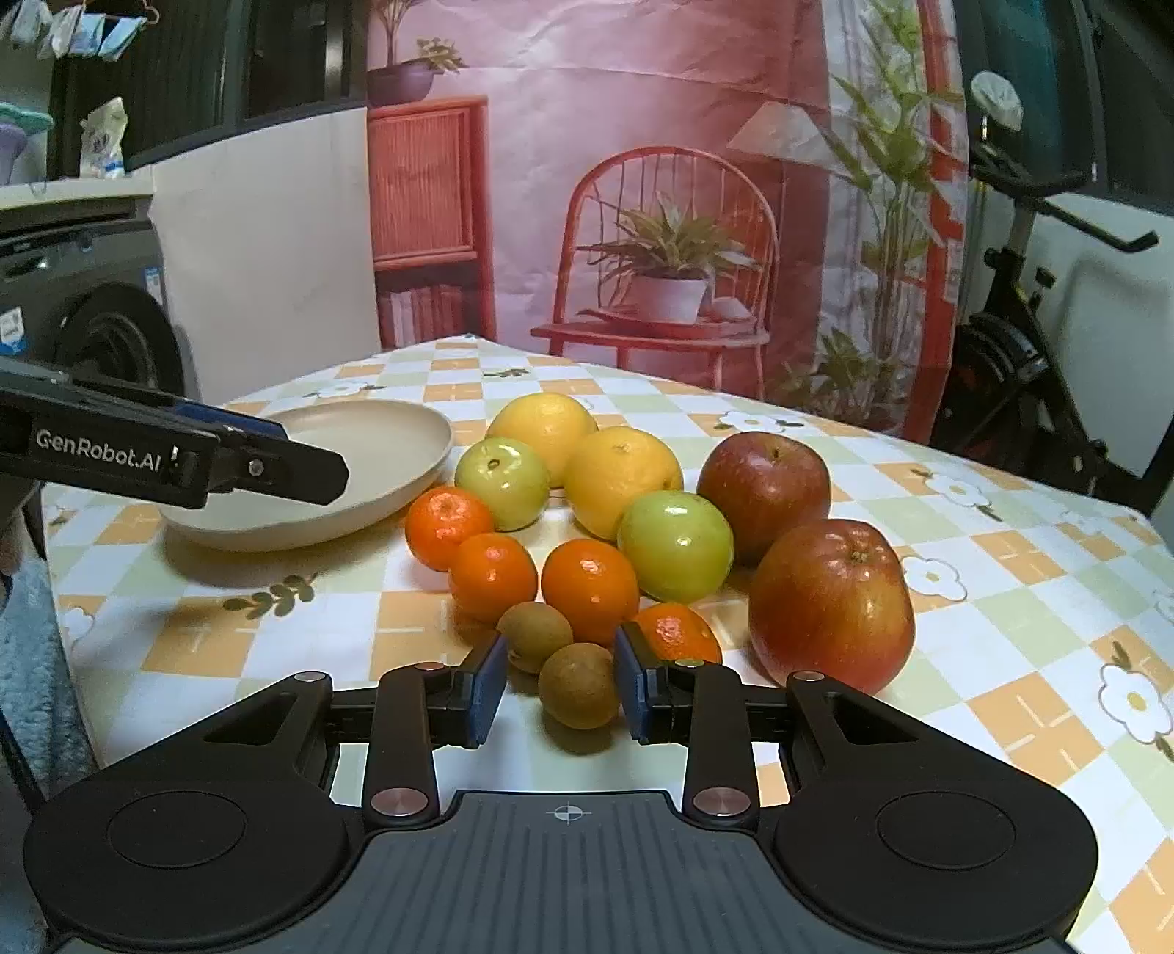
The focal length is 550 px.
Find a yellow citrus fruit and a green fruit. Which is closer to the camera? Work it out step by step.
Yellow citrus fruit: pixel (613, 465), depth ≈ 24.4 cm
Green fruit: pixel (577, 684), depth ≈ 16.2 cm
Comparison: 16.2 < 24.4
Answer: green fruit
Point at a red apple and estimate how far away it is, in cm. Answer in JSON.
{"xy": [829, 597], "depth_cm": 15.5}
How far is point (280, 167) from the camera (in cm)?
96.5
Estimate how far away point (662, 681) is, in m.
0.10
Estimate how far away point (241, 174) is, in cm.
95.1
